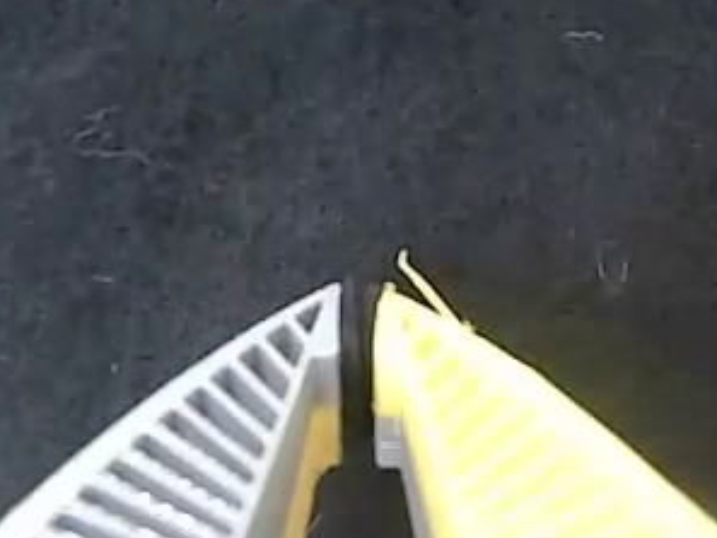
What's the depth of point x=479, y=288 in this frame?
13.9 cm
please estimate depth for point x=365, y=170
14.1 cm
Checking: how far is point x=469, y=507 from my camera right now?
9.8 cm
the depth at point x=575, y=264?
13.8 cm
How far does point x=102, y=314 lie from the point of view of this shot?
14.3 cm
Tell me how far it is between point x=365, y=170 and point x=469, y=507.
5.5 cm
